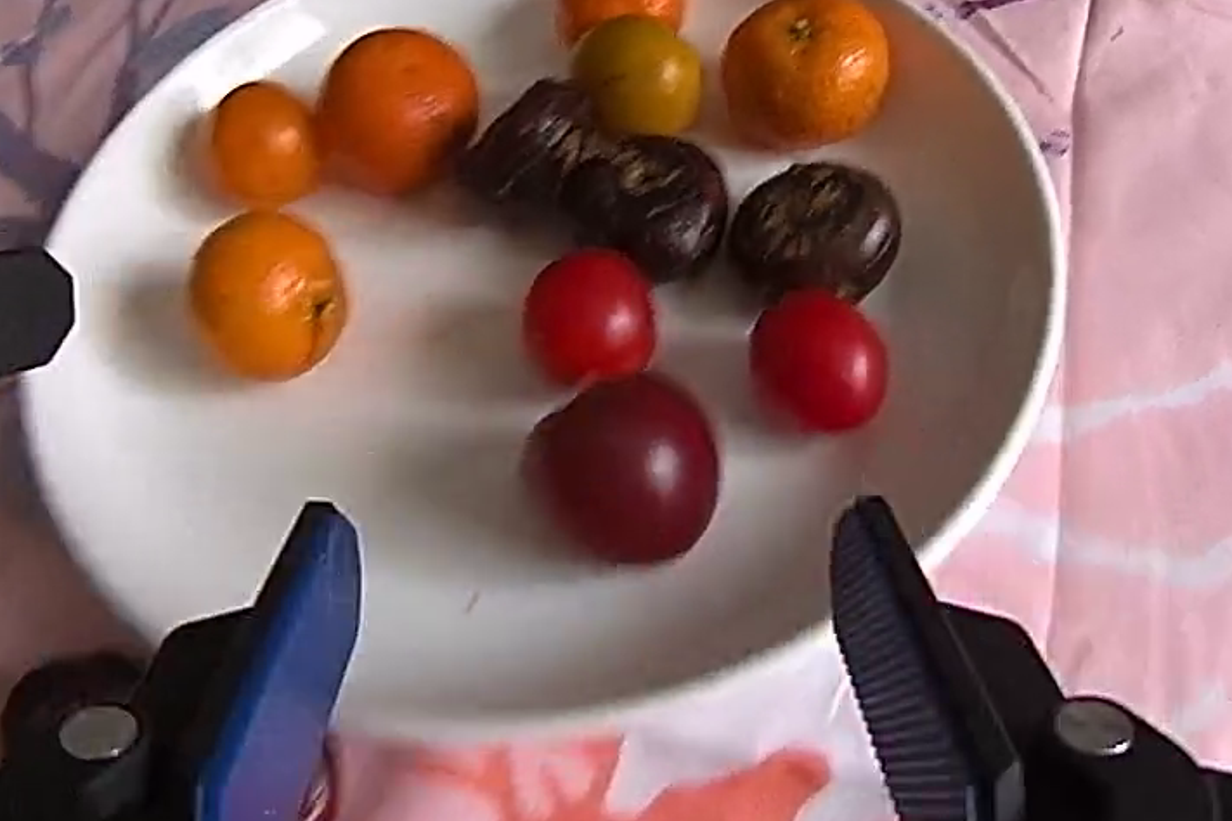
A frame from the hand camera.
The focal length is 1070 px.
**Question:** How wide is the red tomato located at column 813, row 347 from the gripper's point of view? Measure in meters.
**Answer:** Probably around 0.03m.

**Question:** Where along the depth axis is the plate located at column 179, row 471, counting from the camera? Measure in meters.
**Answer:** 0.24m.

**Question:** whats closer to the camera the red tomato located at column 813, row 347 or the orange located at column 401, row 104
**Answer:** The red tomato is closer.

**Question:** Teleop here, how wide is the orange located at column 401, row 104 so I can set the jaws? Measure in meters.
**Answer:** 0.04m

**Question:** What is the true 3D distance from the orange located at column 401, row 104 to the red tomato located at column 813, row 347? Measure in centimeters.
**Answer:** ~13cm

